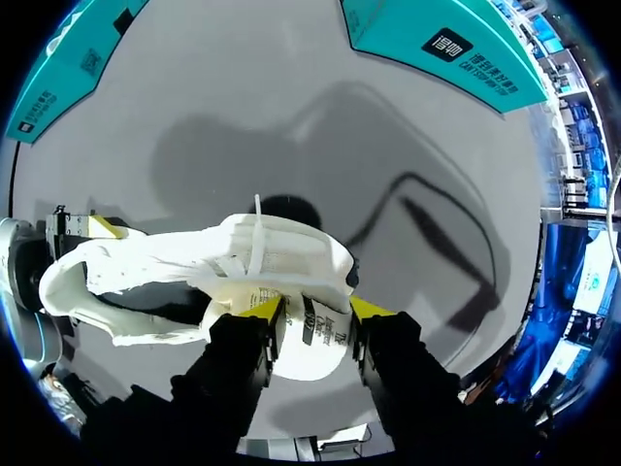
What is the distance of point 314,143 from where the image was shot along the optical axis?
19.3cm

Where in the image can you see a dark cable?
[450,191]

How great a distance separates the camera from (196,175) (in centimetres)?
17.4

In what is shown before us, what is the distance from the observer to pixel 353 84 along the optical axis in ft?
0.64

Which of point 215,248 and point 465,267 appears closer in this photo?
point 215,248

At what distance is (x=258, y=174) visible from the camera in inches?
7.30

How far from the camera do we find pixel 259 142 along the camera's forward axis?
183 mm

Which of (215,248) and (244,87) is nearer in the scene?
(215,248)

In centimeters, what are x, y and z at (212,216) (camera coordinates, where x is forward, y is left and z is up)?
(18.0, 9.7, 0.7)

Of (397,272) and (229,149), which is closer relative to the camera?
(229,149)

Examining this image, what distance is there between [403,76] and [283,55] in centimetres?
15.7

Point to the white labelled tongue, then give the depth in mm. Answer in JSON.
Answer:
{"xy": [316, 340], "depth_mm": 104}

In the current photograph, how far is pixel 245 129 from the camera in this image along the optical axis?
17.9 cm

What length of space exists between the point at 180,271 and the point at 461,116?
1.350 ft

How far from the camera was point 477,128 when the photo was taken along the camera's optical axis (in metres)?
0.24

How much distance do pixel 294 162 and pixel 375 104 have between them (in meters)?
0.12

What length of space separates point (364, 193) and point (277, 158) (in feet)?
0.31

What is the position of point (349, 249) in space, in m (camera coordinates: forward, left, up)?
(0.207, -0.036, -0.027)

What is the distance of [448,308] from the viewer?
0.807ft
